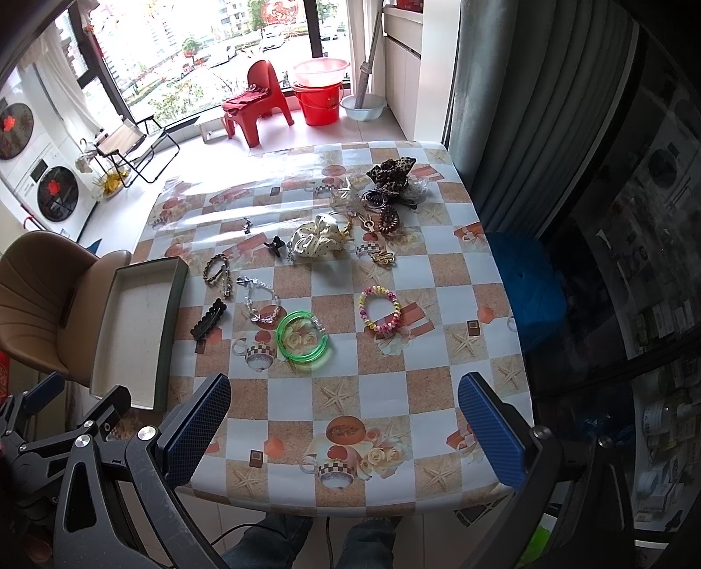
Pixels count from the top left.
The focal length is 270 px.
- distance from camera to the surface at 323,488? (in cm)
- 29.4 centimeters
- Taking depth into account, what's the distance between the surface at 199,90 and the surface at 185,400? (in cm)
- 242.8 centimeters
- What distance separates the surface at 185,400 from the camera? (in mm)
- 364 millimeters
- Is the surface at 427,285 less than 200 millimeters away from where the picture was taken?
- no
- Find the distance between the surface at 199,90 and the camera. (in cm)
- 151.0 centimeters
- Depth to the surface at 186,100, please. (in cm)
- 154.3 centimeters
